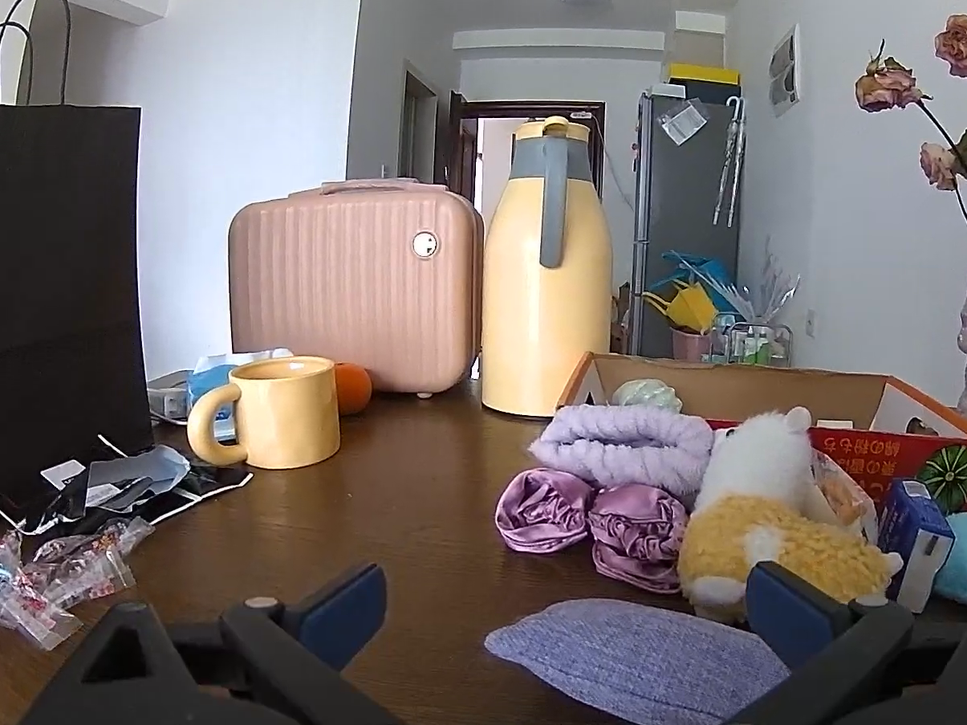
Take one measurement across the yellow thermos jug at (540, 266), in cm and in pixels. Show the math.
Actual size ≈ 13.8 cm
Edges: (481, 266), (612, 268)
Apparent size = √((612 - 481)² + (268 - 266)²) = 131 px
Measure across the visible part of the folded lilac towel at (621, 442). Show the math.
Actual size ≈ 4.8 cm
Edges: (611, 487), (630, 405)
Apparent size = √((630 - 611)² + (487 - 405)²) = 84 px
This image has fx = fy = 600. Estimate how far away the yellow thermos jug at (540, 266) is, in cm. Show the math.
Depth = focal length × actual size / apparent size = 600 × 13.8 / 131 = 63.2 cm
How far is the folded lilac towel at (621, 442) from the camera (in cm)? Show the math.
Depth = focal length × actual size / apparent size = 600 × 4.8 / 84 = 34.3 cm
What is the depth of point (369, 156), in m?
2.881
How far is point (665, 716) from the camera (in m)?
0.186
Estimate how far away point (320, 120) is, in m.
2.526
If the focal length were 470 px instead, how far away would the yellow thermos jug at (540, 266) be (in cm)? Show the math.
Depth = focal length × actual size / apparent size = 470 × 13.8 / 131 = 49.5 cm
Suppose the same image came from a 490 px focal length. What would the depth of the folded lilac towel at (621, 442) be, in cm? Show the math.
Depth = focal length × actual size / apparent size = 490 × 4.8 / 84 = 28.0 cm
